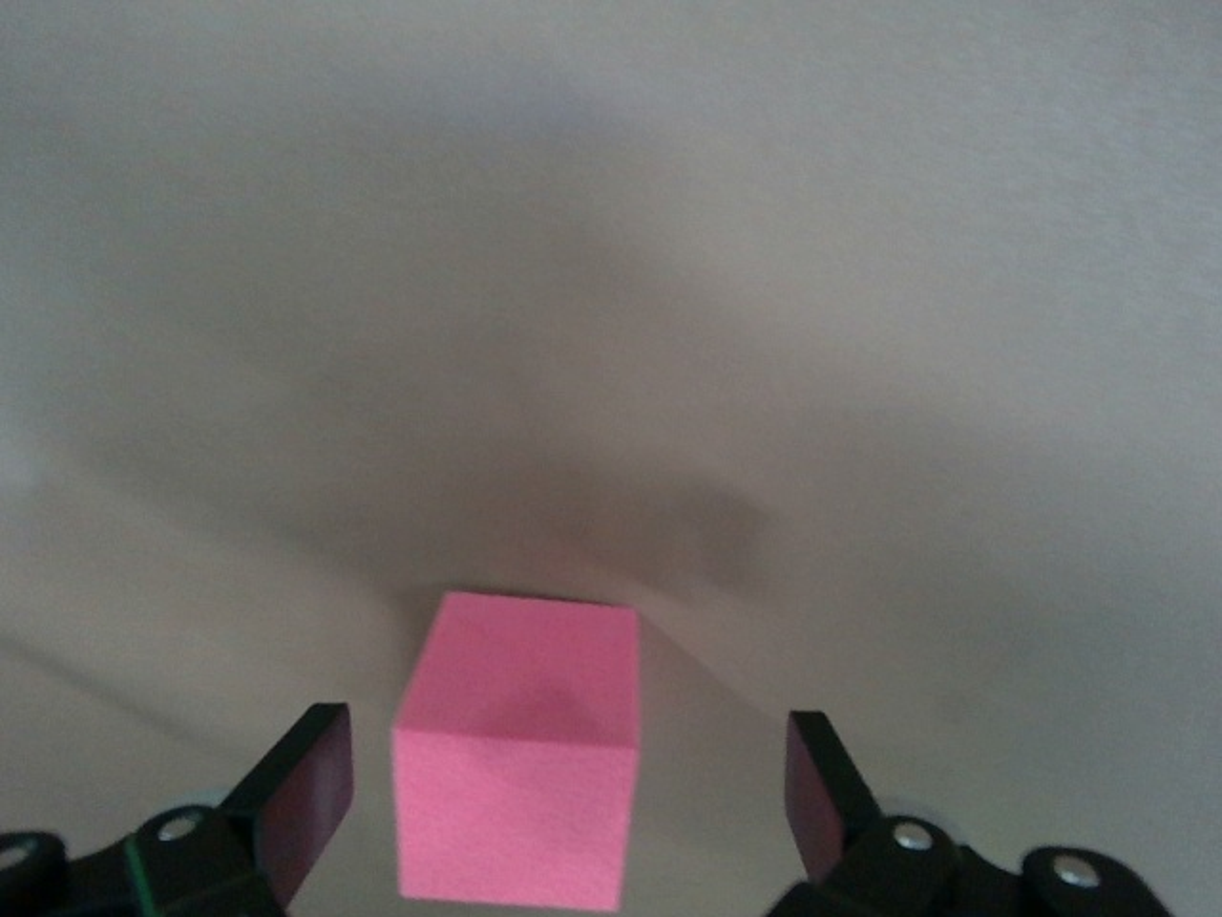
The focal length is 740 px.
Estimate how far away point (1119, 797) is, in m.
0.224
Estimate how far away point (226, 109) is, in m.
0.186
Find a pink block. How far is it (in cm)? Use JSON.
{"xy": [516, 740], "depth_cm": 16.7}
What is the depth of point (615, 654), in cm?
20.2
